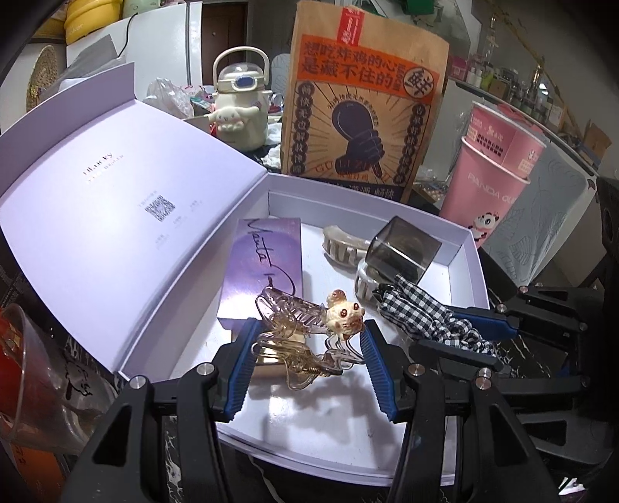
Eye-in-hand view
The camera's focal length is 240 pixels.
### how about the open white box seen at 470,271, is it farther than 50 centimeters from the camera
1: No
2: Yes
1

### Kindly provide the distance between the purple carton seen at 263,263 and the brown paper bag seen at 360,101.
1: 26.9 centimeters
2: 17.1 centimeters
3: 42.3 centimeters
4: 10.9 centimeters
2

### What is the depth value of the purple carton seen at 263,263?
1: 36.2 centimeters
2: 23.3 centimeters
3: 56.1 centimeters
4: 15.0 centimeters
4

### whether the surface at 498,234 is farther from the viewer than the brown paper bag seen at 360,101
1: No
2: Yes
2

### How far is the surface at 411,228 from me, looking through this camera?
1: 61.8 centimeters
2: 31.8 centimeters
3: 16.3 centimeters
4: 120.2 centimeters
3

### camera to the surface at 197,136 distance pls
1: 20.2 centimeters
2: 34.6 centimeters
1

